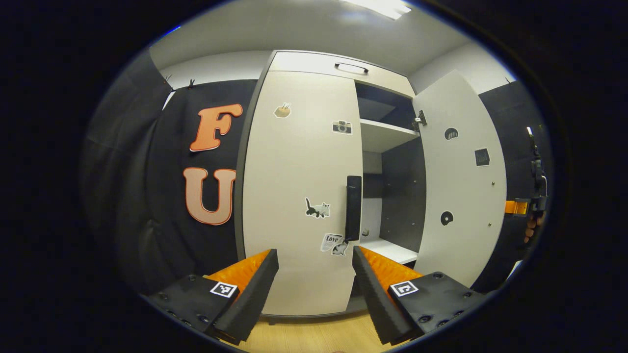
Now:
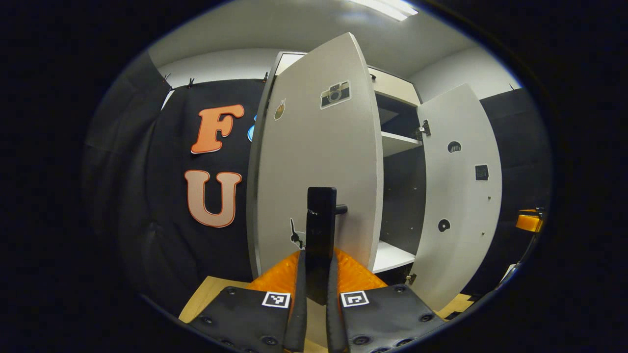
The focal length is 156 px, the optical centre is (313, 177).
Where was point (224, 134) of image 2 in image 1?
[223, 132]
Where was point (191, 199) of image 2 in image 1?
[189, 196]
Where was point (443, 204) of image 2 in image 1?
[444, 195]
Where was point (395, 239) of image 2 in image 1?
[396, 236]
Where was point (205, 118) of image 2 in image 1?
[204, 117]
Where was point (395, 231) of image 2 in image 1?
[396, 228]
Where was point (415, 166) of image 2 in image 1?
[414, 158]
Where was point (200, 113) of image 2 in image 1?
[200, 112]
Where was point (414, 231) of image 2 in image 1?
[416, 227]
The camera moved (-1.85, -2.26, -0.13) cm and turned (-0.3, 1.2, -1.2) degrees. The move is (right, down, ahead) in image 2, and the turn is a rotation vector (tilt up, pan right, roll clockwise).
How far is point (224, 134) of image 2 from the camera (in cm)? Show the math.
In image 1: (223, 132)
Lens distortion: too large to triangulate
Depth by eye ≈ 66.7 cm
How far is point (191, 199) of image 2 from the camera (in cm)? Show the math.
In image 1: (189, 196)
Lens distortion: too large to triangulate
Depth by eye ≈ 60.6 cm
